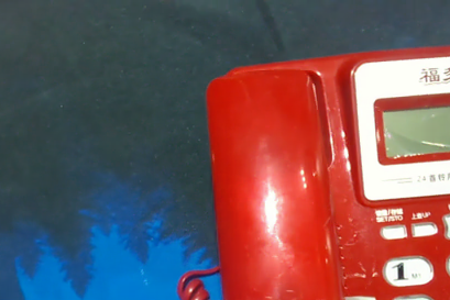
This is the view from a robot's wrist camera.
Please tell me how long the white keypad at pixel (408, 269) is. Use a full sentence.

Physically, the white keypad at pixel (408, 269) is about 2.3 centimeters in length.

Width of the white keypad at pixel (408, 269) please. Use a full sentence.

The span of the white keypad at pixel (408, 269) from edge to edge is 1.3 centimeters.

Roughly how far is the telephone at pixel (377, 144) from the white keypad at pixel (408, 269) in the actual scene? Use a full sentence.

A string stretched from the telephone at pixel (377, 144) to the white keypad at pixel (408, 269) would measure 6.2 centimeters.

